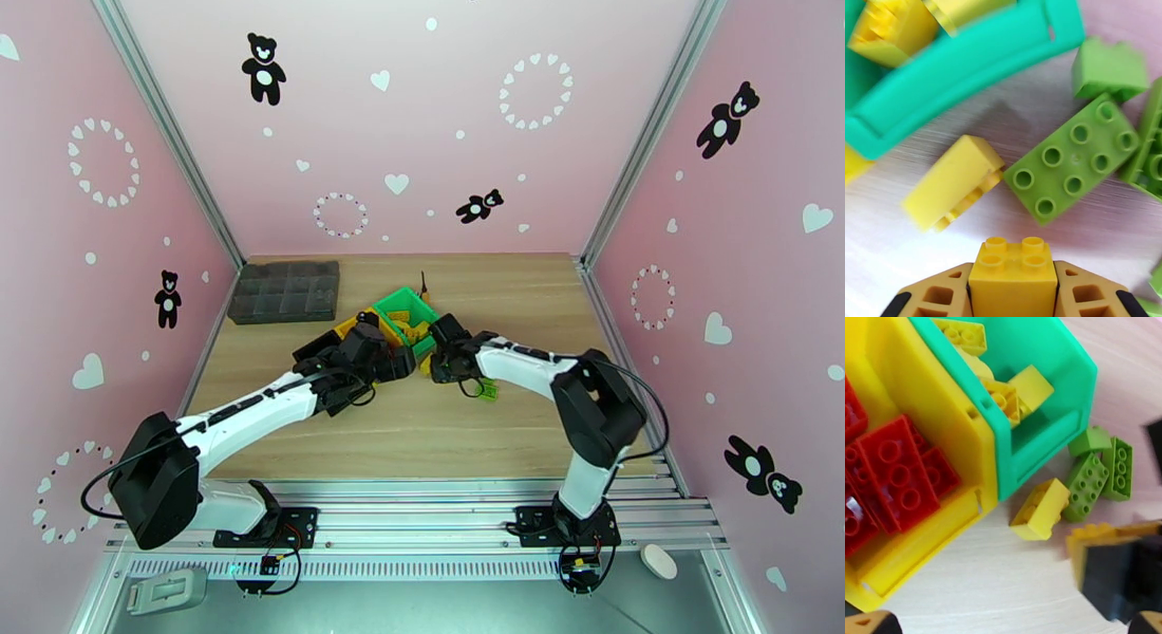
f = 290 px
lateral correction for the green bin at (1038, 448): 1.7 cm right
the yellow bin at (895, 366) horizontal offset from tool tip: 8.3 cm left
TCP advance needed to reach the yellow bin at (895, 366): 13.4 cm
